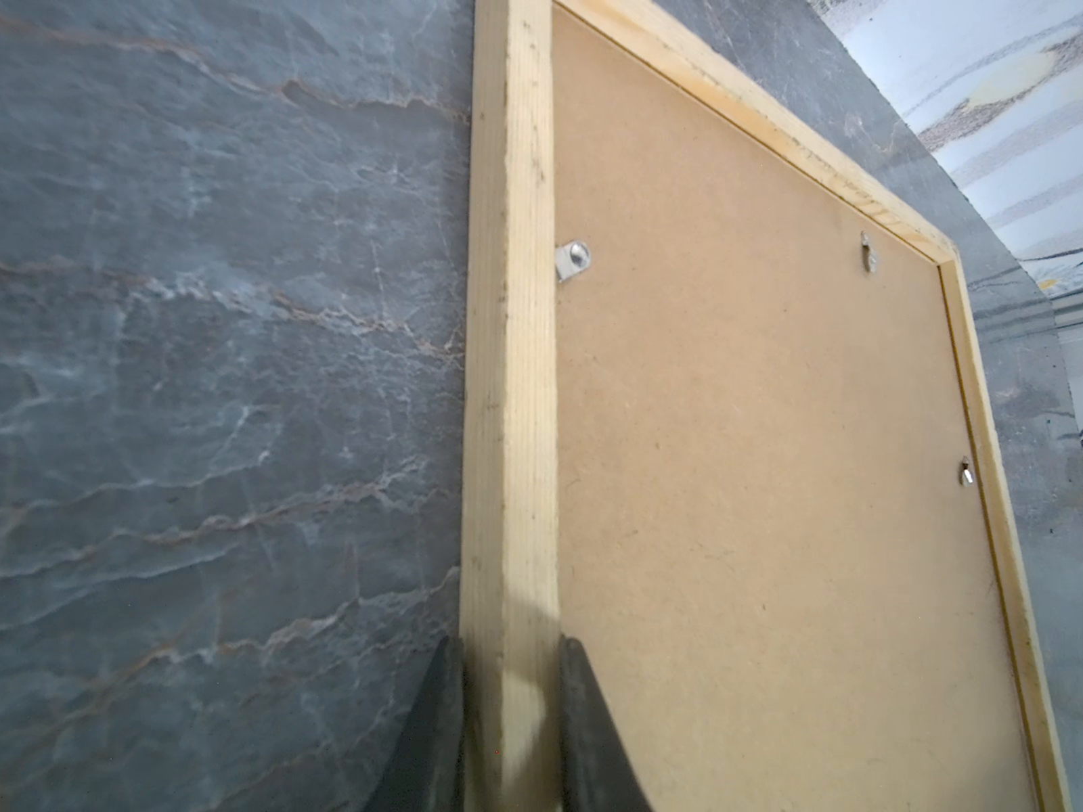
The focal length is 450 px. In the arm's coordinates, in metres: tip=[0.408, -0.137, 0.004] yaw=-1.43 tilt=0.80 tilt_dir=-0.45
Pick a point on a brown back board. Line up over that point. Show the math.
Brown back board: pixel (784, 610)
Spot straight below the gripper: (507, 663)
Error right in the picture ≈ 0.101 m
Error up in the picture ≈ -0.003 m
Picture right, in the arm's axes = (cos(yaw), sin(yaw)) = (cos(-1.43), sin(-1.43)) = (0.140, -0.990)
Picture up, in the arm's axes = (-sin(yaw), cos(yaw)) = (0.990, 0.140)
Move = error right × picture right + error up × picture up = 0.101 × (0.140, -0.990) + (-0.003) × (0.990, 0.140) = (0.011, -0.100) m
New position = tip + move = (0.408, -0.137) + (0.011, -0.100) = (0.419, -0.237) m
Length of the move = √(0.011² + (-0.100)²) = 0.101 m
Already lined up (within 0.02 m)? 0.101 ≥ 0.02, so no
